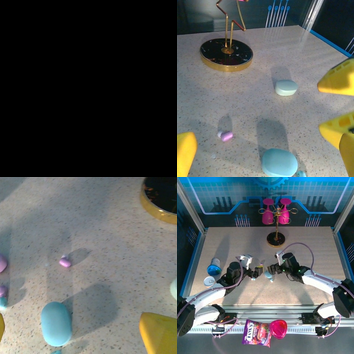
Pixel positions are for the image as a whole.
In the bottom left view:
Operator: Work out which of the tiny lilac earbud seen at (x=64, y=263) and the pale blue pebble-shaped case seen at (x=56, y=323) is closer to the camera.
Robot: the pale blue pebble-shaped case
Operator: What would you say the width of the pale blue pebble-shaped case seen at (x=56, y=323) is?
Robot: roughly 43 mm
